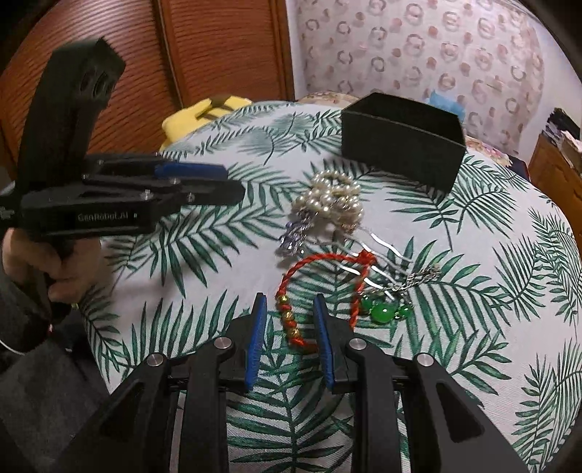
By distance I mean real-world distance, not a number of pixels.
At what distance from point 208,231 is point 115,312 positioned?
0.109 m

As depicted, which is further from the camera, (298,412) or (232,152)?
(232,152)

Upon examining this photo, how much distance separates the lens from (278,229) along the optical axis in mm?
175

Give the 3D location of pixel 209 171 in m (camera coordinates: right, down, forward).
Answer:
(-0.065, -0.059, 0.166)

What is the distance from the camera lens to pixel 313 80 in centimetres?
182.7

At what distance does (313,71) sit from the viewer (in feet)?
5.730

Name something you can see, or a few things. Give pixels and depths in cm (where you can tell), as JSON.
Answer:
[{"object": "pearl strand", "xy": [333, 200]}, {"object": "wooden sliding door", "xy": [182, 55]}, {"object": "green stone pendant", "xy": [384, 311], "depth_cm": 12.1}, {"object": "silver hair comb", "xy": [382, 255], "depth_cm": 14.8}]

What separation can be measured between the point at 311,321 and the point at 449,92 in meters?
2.166

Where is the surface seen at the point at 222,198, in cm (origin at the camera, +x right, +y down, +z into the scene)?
(-4.4, -3.0, 13.8)

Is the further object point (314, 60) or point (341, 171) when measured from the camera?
point (314, 60)

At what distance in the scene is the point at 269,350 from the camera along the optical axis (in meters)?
0.117

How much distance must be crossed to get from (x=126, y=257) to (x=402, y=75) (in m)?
2.196

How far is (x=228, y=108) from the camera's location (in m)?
0.633

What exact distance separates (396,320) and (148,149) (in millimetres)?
971

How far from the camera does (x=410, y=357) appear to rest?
0.103 m

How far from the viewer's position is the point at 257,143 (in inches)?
10.97

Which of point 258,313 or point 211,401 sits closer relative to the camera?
point 211,401

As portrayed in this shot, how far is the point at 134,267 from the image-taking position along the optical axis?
6.48 inches
